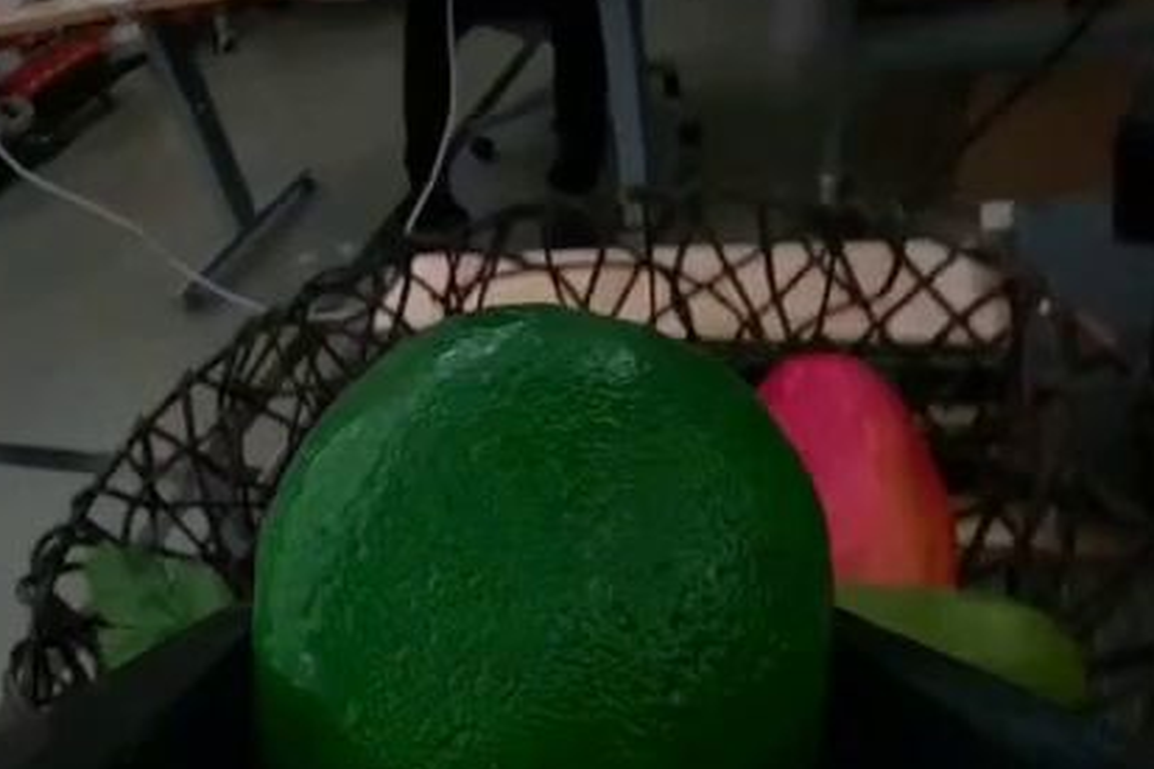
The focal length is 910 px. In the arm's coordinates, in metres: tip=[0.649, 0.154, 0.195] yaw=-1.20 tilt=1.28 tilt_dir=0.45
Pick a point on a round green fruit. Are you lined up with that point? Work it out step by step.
Round green fruit: at (537, 638)
Spot straight below the gripper: (545, 650)
Error right in the picture ≈ 0.002 m
Error up in the picture ≈ -0.020 m
Picture right, in the arm's axes = (cos(yaw), sin(yaw)) = (cos(-1.20), sin(-1.20)) = (0.362, -0.932)
Picture up, in the arm's axes = (-sin(yaw), cos(yaw)) = (0.932, 0.362)
Move = error right × picture right + error up × picture up = 0.002 × (0.362, -0.932) + (-0.020) × (0.932, 0.362) = (-0.018, -0.009) m
New position = tip + move = (0.649, 0.154) + (-0.018, -0.009) = (0.631, 0.145) m
Length of the move = √((-0.018)² + (-0.009)²) = 0.02012 m
Lined up (within 0.02 m)? 0.02012 ≥ 0.02, so no
